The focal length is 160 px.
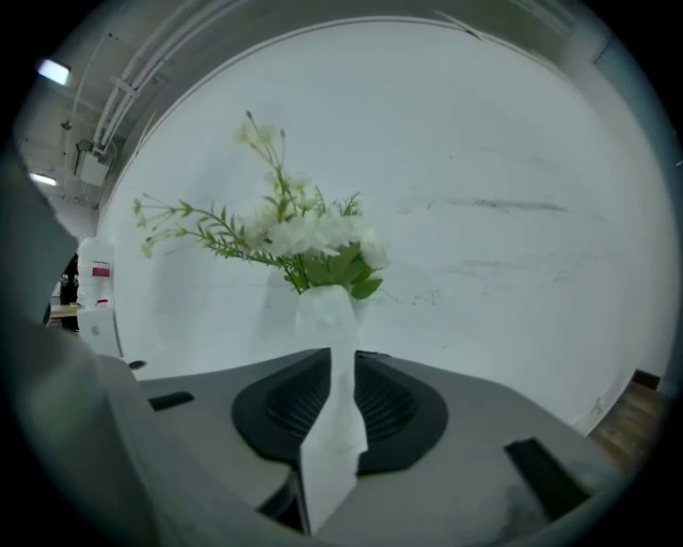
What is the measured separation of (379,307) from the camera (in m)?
0.234

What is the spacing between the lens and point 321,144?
0.909 ft

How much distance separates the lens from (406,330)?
0.735 ft

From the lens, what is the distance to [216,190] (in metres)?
0.326

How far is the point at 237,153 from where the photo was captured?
12.82 inches

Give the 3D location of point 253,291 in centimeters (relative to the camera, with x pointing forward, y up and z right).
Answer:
(27.3, -3.5, -16.2)

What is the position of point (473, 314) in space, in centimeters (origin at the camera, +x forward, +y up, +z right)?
(20.7, -6.7, 20.5)

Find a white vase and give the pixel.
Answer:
(326,313)

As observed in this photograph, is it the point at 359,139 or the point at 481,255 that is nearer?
the point at 481,255

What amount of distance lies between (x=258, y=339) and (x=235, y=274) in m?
0.134

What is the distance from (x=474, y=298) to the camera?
20.9 centimetres

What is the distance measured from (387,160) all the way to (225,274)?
381 mm

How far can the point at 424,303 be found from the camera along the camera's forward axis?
0.223 meters

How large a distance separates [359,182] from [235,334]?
0.368m

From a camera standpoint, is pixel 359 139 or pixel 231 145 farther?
pixel 231 145

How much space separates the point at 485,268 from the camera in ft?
0.684

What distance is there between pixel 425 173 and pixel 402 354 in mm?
300

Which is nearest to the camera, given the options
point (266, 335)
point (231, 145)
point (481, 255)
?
point (481, 255)
